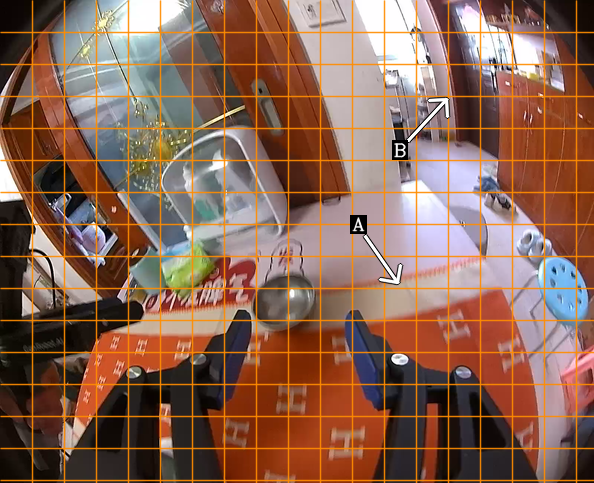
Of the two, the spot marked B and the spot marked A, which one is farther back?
The spot marked B.
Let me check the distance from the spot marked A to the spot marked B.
305.9 cm.
